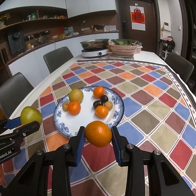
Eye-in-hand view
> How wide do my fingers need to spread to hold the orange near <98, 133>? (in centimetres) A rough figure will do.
3 centimetres
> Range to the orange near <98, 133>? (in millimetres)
99 millimetres
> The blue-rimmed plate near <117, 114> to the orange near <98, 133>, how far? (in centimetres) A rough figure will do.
15 centimetres
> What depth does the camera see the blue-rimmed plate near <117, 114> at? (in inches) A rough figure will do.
9 inches
